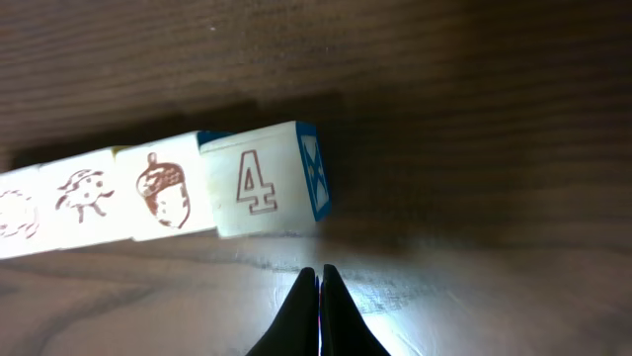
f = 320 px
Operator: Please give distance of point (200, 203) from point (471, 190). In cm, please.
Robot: 8.8 cm.
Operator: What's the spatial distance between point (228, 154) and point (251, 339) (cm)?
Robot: 8.3 cm.
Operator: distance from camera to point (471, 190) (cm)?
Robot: 10.9 cm.
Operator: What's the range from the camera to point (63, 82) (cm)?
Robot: 13.8 cm.
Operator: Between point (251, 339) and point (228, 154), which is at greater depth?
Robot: Point (251, 339).
